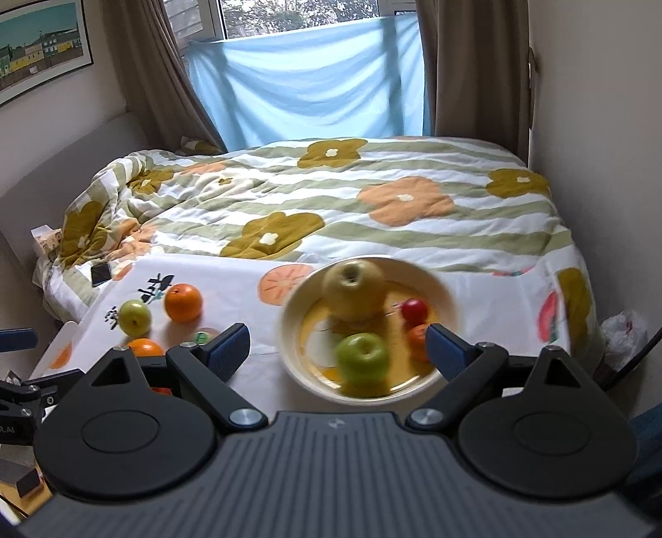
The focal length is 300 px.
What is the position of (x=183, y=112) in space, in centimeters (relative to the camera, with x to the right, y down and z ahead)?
(-89.2, -83.8, 152.8)

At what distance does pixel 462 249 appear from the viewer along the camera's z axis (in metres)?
0.679

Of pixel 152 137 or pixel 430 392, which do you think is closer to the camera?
pixel 430 392

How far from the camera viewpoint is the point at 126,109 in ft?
4.632

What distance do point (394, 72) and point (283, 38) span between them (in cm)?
59.7

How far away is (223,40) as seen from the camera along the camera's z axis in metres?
1.307

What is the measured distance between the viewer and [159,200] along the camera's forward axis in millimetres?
1111

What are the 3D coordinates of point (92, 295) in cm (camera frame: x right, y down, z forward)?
(-75.4, 12.8, 73.4)

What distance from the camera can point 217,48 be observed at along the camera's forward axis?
1338mm

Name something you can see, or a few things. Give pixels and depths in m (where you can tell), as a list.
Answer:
- small orange (418, 342)
- green apple (362, 358): 0.258 m
- red tomato (415, 311): 0.319 m
- yellow apple (354, 290): 0.315 m
- cream bowl (290, 331): 0.332 m

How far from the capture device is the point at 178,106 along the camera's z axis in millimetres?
1499

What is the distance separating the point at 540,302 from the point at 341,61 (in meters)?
1.468

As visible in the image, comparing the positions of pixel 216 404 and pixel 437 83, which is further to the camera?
pixel 437 83

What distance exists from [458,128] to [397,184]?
62.9 cm

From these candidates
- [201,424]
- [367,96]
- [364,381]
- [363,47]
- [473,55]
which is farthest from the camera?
[367,96]

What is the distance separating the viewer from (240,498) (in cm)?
3.5

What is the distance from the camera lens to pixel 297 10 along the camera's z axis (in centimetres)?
119.5

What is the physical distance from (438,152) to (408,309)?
3.054 feet
